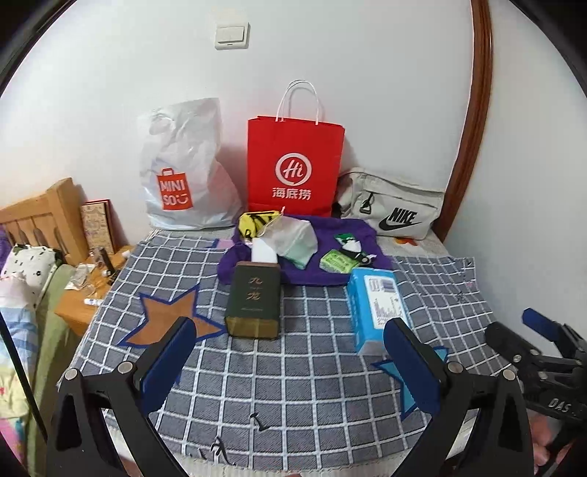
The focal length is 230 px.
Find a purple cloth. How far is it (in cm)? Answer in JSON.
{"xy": [304, 273], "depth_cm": 42.4}
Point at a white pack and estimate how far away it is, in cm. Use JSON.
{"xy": [262, 251], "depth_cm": 45.6}
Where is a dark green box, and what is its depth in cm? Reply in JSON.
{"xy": [254, 299], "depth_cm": 32.8}
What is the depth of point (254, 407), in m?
0.254
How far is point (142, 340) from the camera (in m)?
0.301
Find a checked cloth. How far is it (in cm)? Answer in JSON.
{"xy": [278, 378], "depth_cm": 29.5}
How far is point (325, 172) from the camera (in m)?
0.523
